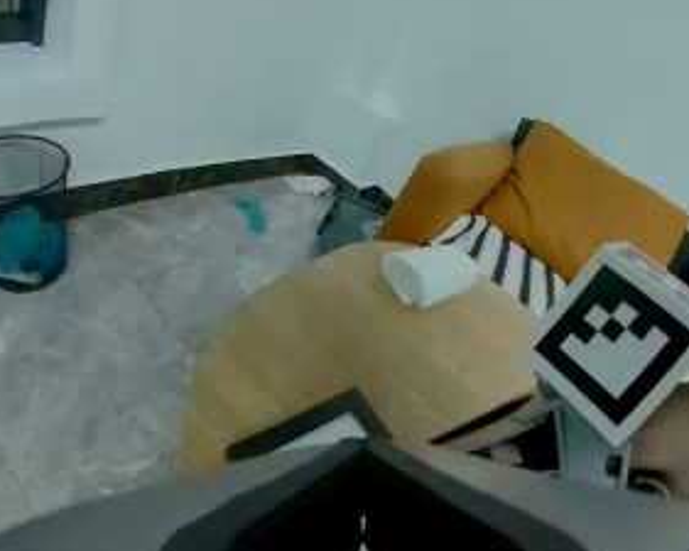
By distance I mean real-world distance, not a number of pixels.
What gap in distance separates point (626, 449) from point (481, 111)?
1224 mm

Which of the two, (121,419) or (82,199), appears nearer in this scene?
(121,419)

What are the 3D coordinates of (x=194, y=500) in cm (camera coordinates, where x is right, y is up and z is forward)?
(-3.3, -5.0, 7.3)

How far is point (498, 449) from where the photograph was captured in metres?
0.177

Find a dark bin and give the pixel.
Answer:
(13, 209)

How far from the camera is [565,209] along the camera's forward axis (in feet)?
2.753

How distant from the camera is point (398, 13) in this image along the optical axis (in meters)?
1.145

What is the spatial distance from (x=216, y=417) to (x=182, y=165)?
996 mm

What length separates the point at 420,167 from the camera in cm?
63.6

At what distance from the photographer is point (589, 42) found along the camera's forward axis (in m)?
0.868

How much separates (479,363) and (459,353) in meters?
0.026

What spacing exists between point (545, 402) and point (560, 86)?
1.172m

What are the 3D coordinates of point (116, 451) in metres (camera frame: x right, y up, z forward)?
(-0.394, -0.309, 0.556)

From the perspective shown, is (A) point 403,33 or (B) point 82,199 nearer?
(B) point 82,199

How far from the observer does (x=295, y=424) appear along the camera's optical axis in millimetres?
236

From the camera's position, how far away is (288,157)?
55.13 inches

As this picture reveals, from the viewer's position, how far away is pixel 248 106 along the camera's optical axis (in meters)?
1.083
